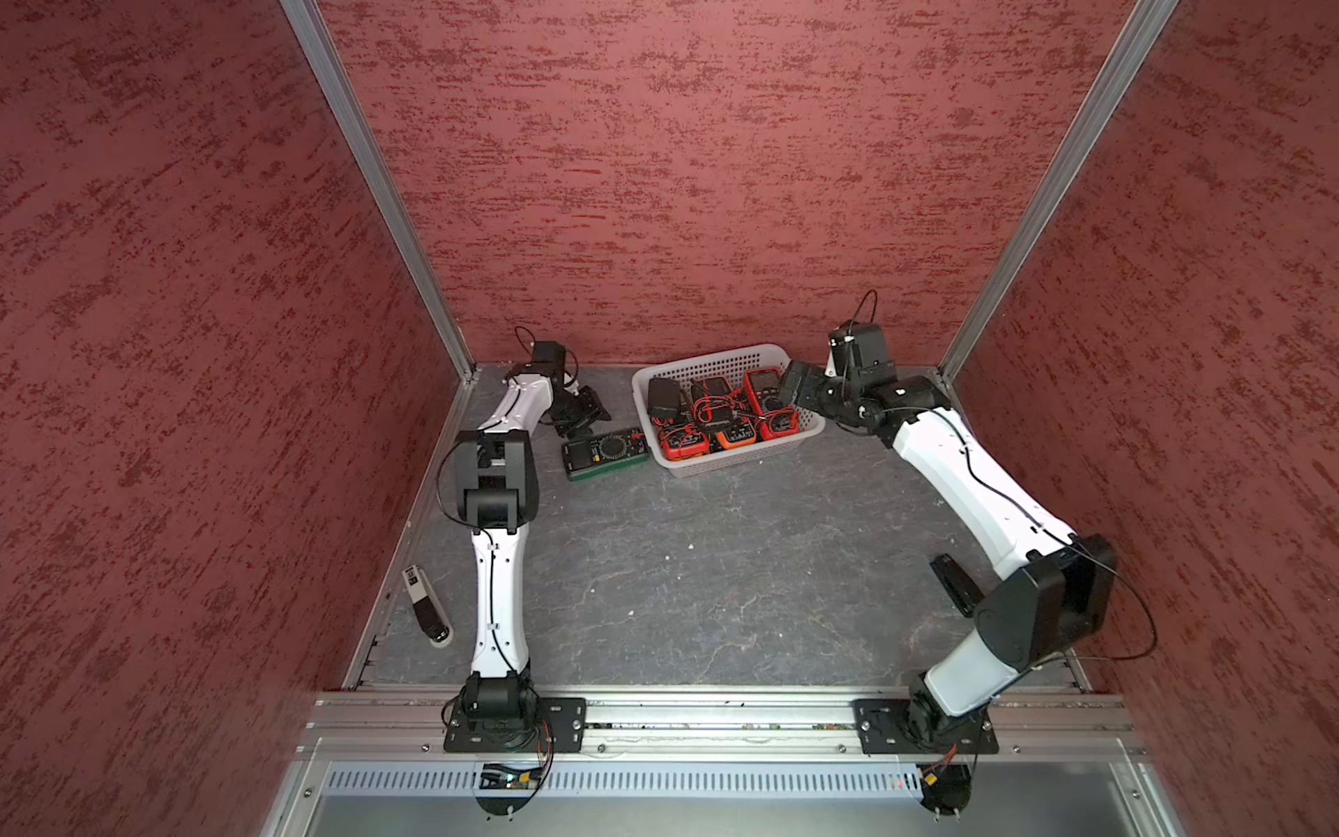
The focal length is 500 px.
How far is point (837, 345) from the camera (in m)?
0.642
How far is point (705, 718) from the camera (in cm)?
77.7
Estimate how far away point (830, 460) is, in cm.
106.9
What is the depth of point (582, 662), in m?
0.815
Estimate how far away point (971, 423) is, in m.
1.189
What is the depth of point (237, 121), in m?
0.631
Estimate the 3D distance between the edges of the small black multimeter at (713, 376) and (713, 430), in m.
0.126
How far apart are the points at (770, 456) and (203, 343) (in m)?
0.887
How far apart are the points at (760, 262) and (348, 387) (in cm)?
79.0
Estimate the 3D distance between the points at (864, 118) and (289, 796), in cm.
133.3
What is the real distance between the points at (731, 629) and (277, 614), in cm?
66.6
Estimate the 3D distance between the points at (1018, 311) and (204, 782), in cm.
146.5
